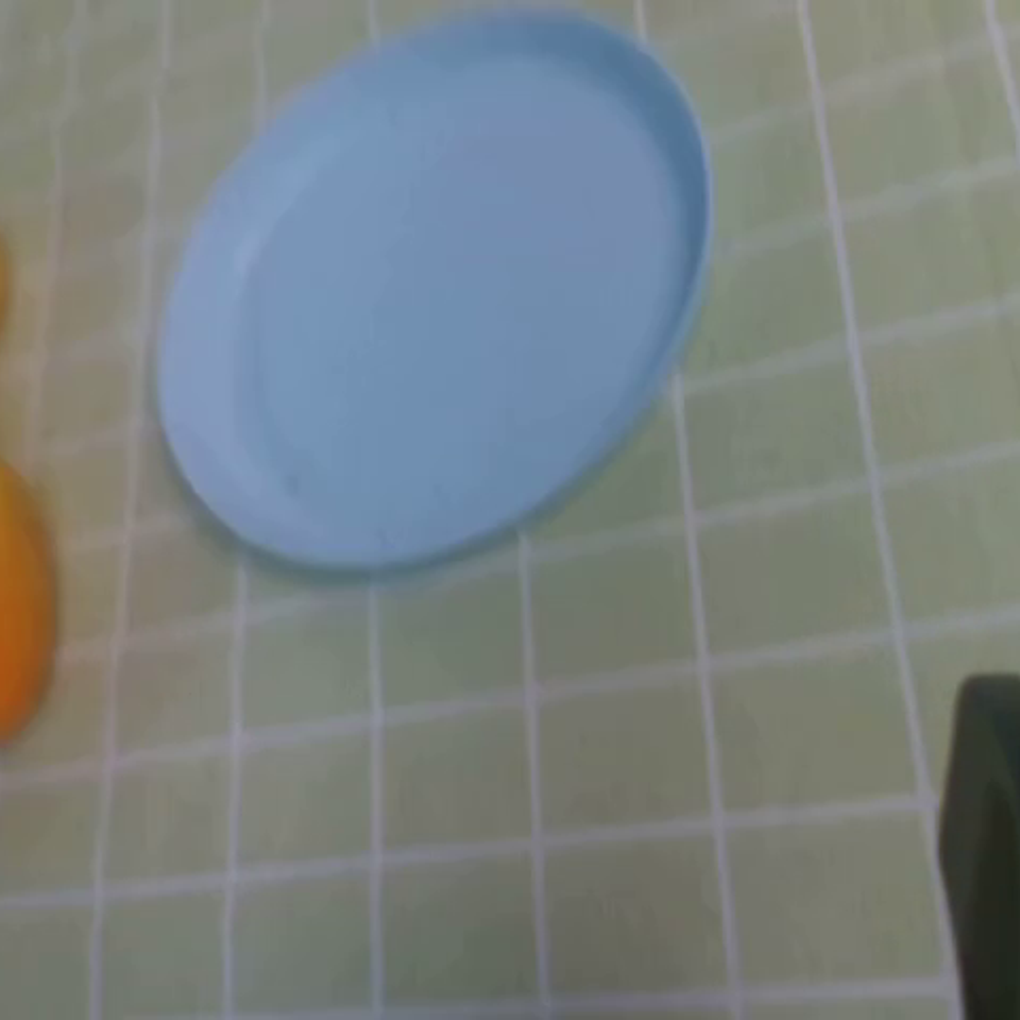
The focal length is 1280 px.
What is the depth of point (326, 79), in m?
0.456
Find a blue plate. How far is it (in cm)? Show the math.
Pixel: (438, 285)
Edge pixels: (213, 515), (662, 66)
Size in the image = √((662 - 213)² + (515 - 66)²) = 635 px
True size ≈ 19.5 cm
Distance from the camera = focal length · true size / size in the image = 1280 · 19.5 / 635 = 39.3 cm
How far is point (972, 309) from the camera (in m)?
0.331
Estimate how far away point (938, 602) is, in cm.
31.0
